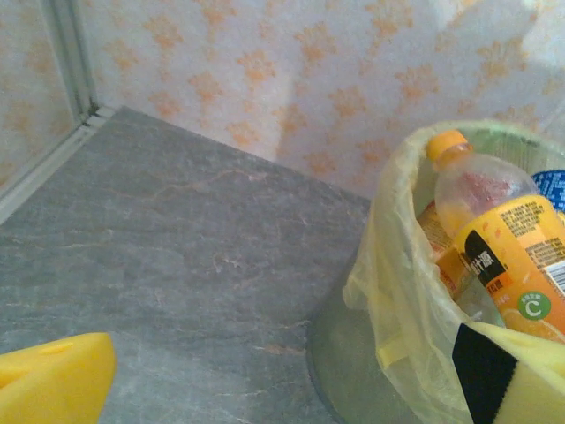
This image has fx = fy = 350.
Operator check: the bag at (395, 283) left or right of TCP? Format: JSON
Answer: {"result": "right"}
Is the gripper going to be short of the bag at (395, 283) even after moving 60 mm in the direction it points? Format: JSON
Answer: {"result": true}
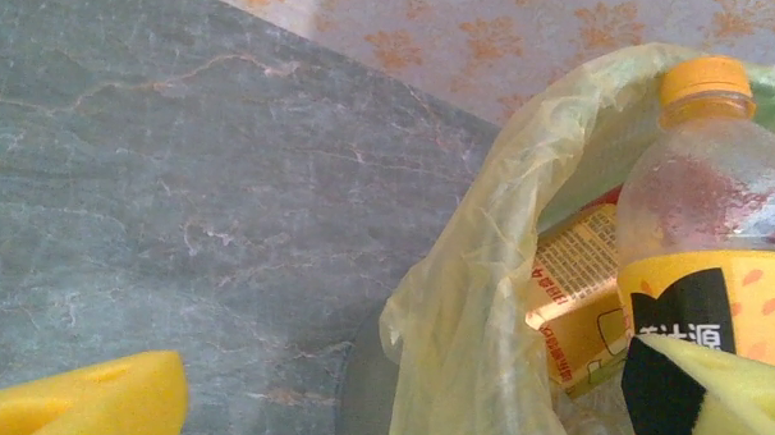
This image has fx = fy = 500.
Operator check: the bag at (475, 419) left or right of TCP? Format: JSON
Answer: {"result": "right"}
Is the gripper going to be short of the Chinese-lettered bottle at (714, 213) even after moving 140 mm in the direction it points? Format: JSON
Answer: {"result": false}
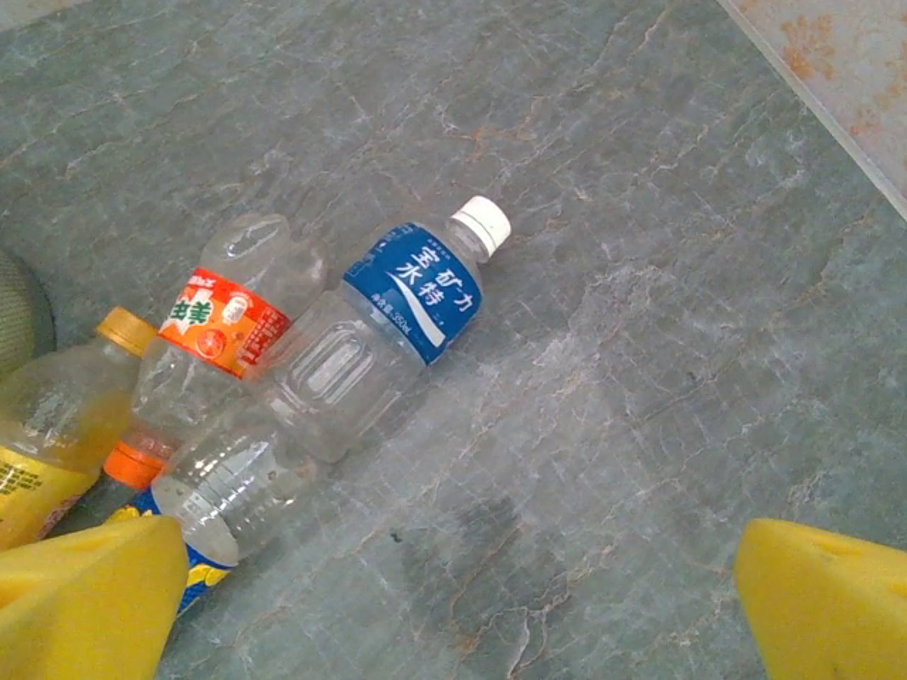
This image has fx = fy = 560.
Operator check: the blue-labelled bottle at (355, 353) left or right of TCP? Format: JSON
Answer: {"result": "left"}
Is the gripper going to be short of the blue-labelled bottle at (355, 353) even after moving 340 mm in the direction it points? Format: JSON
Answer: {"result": false}
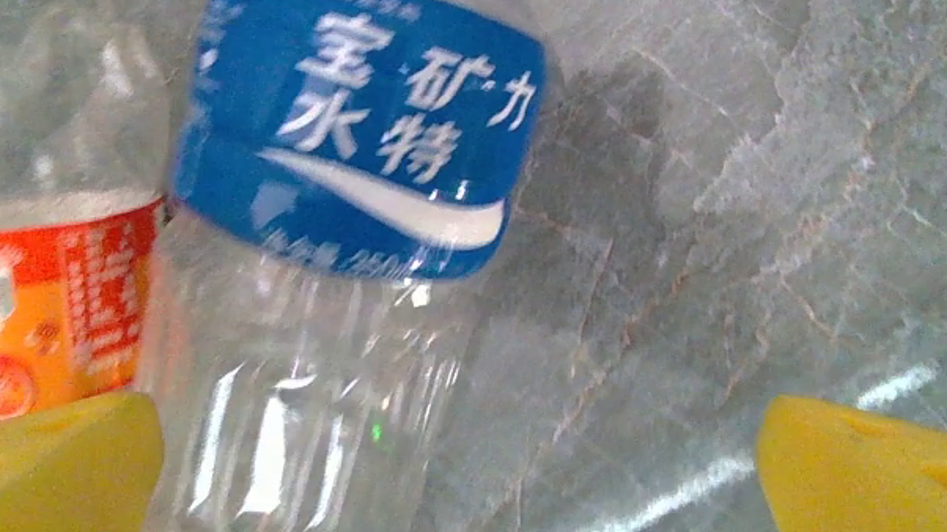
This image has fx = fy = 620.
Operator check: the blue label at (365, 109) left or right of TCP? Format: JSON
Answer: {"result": "left"}
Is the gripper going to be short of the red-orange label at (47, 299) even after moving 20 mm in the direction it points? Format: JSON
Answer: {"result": true}
